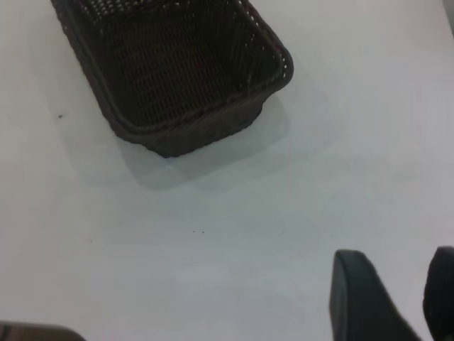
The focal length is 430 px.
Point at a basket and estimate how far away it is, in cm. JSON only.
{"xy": [177, 71], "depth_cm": 54.3}
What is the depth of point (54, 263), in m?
0.443
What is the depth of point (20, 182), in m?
0.491
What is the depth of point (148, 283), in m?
0.433
